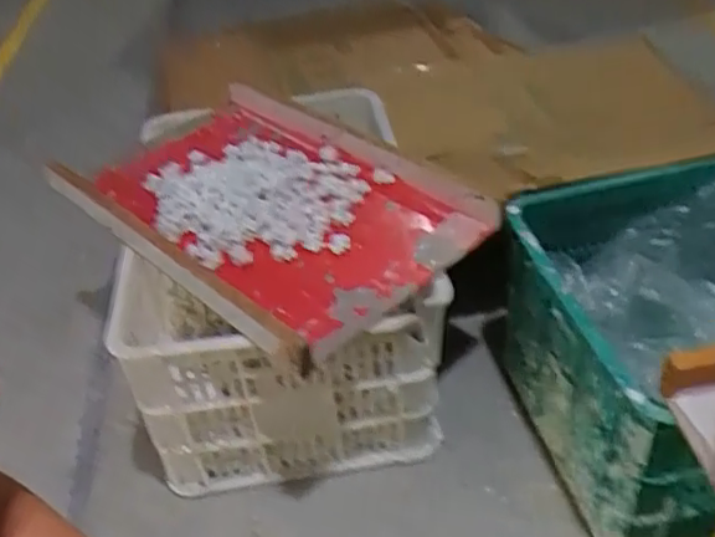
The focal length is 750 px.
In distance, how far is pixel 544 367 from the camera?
3.409 feet

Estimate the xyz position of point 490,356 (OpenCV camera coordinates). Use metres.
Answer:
(0.218, 0.143, 1.219)

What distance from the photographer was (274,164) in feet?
3.571

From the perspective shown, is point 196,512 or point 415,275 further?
point 196,512

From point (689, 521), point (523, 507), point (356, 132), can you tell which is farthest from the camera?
point (356, 132)

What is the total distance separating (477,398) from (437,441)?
0.132 m

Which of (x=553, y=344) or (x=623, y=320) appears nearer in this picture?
(x=553, y=344)

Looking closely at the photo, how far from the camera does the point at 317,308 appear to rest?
0.909 meters

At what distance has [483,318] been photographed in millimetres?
1269

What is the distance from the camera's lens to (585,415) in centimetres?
95.4

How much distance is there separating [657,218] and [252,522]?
72.5cm

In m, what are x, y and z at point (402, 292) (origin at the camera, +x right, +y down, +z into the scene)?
(0.056, 0.030, 0.925)

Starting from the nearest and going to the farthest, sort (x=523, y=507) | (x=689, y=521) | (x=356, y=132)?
(x=689, y=521)
(x=523, y=507)
(x=356, y=132)

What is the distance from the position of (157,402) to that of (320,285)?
253 mm

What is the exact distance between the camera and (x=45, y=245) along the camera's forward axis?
1.893 m

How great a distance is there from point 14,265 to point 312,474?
1.177 metres

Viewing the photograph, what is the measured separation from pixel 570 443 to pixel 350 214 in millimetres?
432

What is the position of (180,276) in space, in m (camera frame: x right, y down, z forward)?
(-0.221, 0.010, 0.931)

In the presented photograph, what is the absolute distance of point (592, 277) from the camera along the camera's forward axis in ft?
3.595

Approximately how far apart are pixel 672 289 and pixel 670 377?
0.488 meters

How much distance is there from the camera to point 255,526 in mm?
1056

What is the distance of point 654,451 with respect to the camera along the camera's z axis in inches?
31.36
